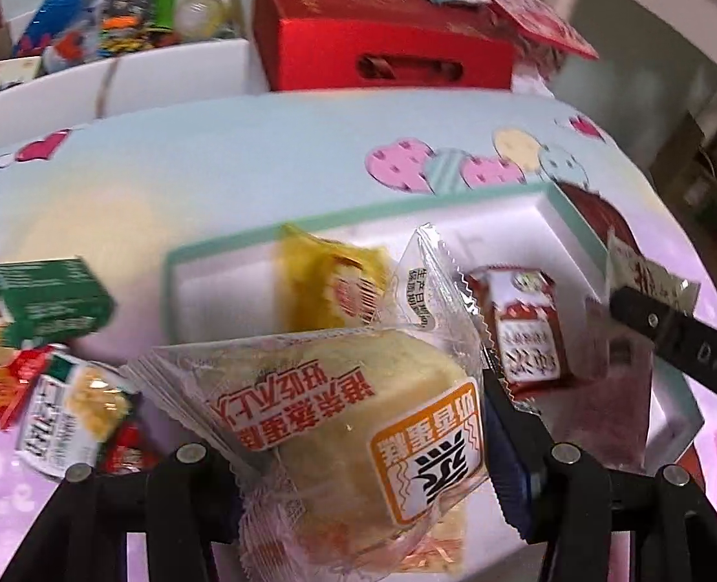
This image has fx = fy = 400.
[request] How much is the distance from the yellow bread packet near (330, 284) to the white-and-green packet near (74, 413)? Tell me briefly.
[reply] ~14.0 cm
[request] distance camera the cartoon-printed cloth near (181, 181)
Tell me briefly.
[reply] About 26.2 cm.
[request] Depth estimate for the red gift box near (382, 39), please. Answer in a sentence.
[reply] The depth is 39.2 cm.
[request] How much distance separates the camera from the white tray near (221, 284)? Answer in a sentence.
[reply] I'd estimate 22.5 cm.
